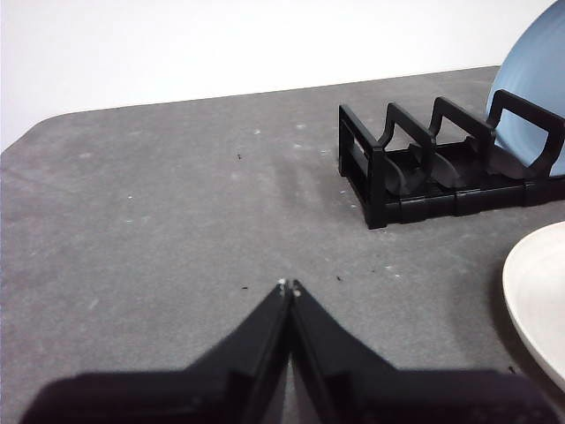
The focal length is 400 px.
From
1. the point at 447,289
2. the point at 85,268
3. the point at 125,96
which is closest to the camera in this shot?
the point at 447,289

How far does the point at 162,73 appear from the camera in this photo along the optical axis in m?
0.72

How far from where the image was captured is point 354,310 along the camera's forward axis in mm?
281

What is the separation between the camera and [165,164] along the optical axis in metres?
0.51

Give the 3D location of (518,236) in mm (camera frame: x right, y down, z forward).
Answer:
(192, 20, 338)

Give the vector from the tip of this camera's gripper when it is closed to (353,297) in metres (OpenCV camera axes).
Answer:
(0.047, 0.035, 0.159)

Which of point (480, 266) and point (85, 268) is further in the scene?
point (85, 268)

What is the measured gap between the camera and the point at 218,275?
32.2 centimetres

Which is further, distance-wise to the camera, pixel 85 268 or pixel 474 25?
pixel 474 25

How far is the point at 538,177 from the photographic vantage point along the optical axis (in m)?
0.36

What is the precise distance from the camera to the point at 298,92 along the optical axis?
73.4 centimetres

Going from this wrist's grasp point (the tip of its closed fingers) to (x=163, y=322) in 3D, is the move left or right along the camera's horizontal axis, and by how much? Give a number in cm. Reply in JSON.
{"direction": "left", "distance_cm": 8.8}

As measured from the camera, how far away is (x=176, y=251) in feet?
1.15

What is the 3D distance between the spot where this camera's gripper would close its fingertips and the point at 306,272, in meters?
0.19

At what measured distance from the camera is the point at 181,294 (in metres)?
0.31

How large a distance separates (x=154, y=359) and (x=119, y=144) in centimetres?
40.3

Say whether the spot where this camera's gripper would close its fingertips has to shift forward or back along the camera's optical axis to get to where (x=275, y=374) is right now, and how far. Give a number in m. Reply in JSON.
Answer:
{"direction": "back", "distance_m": 0.033}

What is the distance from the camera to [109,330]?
0.920 feet

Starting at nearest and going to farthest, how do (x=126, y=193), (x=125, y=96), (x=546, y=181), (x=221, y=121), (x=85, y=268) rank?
(x=85, y=268) < (x=546, y=181) < (x=126, y=193) < (x=221, y=121) < (x=125, y=96)

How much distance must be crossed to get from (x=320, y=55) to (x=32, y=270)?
587 millimetres

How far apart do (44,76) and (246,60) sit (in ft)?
1.15

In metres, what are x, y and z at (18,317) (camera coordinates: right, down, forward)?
(-0.199, 0.078, 0.297)

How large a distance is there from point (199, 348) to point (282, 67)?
1.955 feet

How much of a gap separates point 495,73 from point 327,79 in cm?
30.3

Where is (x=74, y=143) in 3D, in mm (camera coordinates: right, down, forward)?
(-314, -101, 589)

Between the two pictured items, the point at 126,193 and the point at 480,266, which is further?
the point at 126,193

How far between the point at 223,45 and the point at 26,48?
0.33 metres
